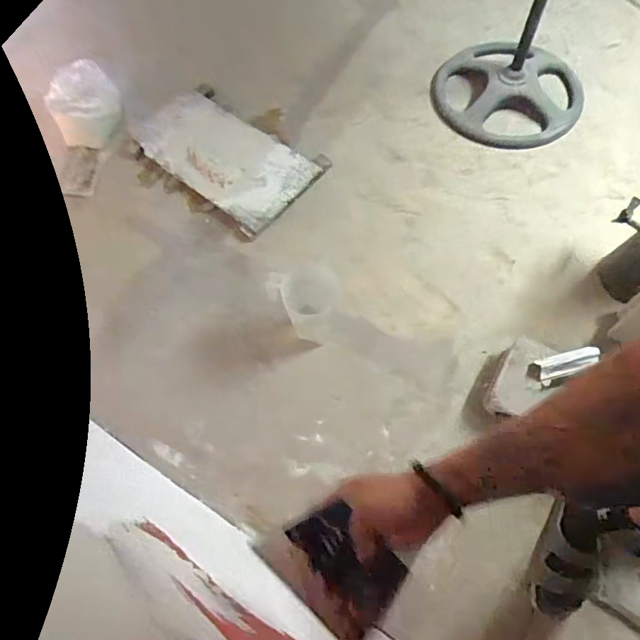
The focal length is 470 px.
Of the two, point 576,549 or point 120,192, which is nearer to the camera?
point 576,549

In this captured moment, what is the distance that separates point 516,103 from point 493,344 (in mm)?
812

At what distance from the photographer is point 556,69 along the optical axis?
152.6 centimetres

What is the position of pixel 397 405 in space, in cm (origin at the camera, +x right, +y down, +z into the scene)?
(19.2, 21.1, 116.0)

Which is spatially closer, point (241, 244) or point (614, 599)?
point (614, 599)

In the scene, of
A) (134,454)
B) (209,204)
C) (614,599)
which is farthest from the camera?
(209,204)

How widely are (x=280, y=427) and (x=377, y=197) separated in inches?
28.54

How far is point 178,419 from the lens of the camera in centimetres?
116.0

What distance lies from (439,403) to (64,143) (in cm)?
131.7

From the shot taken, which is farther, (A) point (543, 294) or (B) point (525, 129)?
(B) point (525, 129)

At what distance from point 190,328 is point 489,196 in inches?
37.44

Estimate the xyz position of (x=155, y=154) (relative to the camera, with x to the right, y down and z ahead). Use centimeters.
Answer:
(-51.0, -51.2, 145.1)

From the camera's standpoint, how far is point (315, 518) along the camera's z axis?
44.5 centimetres

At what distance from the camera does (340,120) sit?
4.811ft

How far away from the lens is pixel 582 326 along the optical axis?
1.213 metres

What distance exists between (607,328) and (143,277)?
4.015 ft

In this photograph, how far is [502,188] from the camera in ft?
4.643

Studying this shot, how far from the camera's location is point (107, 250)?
1270 millimetres

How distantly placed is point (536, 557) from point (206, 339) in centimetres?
90.3

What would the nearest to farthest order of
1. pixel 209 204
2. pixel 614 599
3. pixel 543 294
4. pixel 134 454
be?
pixel 614 599 → pixel 134 454 → pixel 543 294 → pixel 209 204

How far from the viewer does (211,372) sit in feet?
3.948

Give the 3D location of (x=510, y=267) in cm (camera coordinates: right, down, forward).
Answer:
(52.5, -14.4, 129.4)

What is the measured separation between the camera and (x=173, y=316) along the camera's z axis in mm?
1245
